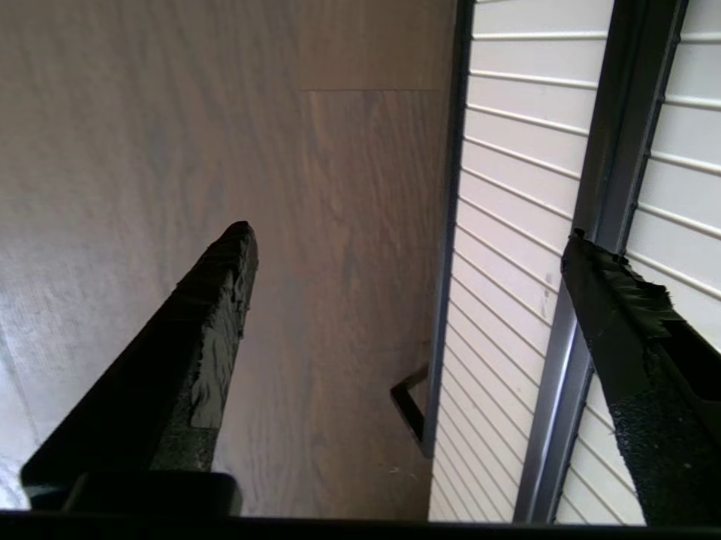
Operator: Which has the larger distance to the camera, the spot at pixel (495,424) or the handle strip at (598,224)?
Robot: The spot at pixel (495,424).
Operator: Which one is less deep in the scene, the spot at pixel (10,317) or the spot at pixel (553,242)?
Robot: The spot at pixel (553,242).
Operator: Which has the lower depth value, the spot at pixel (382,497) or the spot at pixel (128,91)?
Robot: The spot at pixel (128,91).
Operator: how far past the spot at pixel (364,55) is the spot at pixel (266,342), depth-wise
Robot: 8.1 cm.
